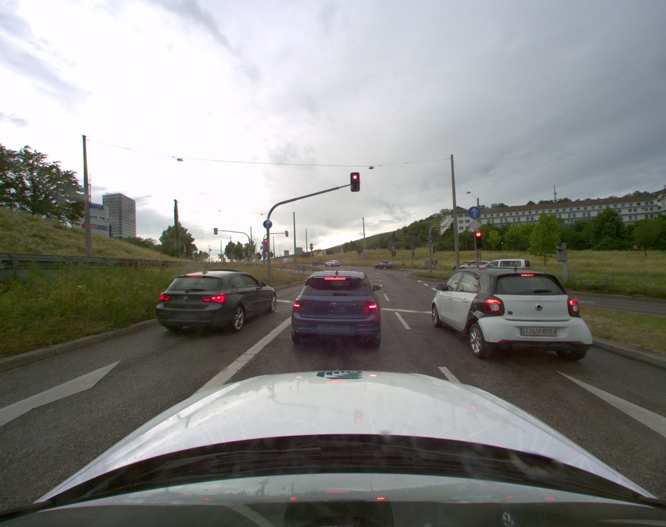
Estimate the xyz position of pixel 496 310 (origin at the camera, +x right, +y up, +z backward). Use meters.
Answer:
(2.69, -0.76, -4.50)

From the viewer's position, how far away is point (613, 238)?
66793 mm

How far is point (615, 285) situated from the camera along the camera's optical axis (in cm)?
1501

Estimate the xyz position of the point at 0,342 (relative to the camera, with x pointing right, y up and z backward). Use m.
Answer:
(-5.26, -1.23, -4.44)

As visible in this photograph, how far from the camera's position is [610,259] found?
4355cm

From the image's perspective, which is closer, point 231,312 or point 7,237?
point 231,312

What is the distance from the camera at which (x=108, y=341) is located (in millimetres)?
5669

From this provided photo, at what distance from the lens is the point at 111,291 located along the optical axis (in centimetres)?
698

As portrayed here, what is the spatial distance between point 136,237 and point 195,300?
70.4 metres

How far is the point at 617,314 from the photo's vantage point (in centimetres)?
845

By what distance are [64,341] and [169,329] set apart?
1678 millimetres

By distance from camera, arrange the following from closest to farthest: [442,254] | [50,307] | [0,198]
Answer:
[50,307], [0,198], [442,254]

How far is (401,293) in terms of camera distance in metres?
15.3

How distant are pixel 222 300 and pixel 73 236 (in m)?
34.8

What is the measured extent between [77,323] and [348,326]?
572 centimetres

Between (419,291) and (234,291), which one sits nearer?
(234,291)

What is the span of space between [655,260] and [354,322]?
5139 centimetres

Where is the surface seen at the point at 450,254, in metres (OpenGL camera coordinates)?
(31.02, 2.46, -72.43)

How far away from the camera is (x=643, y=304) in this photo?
11.8 meters

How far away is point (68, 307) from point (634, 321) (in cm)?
1381

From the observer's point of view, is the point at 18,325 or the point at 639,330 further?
the point at 639,330

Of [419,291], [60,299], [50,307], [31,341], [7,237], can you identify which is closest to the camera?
[31,341]

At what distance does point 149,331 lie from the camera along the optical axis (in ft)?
21.7
